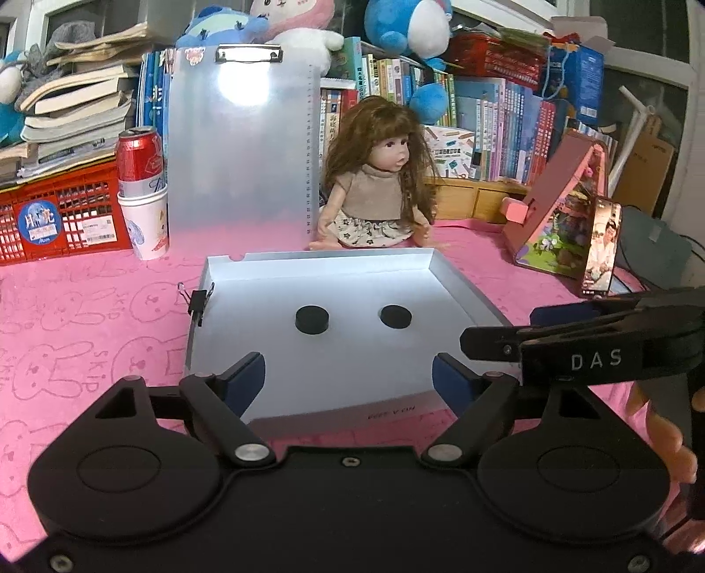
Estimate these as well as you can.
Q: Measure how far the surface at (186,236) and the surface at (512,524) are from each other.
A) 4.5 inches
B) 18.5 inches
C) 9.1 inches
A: B
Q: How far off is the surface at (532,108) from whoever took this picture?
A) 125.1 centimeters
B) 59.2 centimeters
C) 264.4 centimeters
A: B
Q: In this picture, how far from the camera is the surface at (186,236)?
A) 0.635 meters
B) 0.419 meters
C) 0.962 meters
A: B
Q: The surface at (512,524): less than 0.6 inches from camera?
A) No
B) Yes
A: A
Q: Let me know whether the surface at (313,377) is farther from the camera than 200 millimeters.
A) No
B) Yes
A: B
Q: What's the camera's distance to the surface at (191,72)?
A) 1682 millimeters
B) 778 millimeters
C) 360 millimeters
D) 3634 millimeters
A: C
